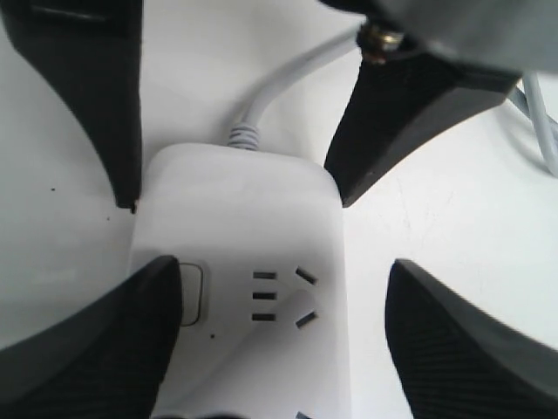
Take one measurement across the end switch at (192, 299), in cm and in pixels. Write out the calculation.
Physical size ≈ 1.8 cm
Edges: (191, 263), (193, 323)
Size in pixels = √((193 - 191)² + (323 - 263)²) = 60 px
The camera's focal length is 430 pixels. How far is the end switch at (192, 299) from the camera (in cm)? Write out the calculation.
Distance = focal length · physical size / size in pixels = 430 · 1.8 / 60 = 12.9 cm
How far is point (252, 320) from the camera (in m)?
0.133
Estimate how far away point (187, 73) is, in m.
0.184
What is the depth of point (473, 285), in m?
0.201
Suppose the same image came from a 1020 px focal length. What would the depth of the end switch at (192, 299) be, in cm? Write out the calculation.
Distance = focal length · physical size / size in pixels = 1020 · 1.8 / 60 = 30.6 cm
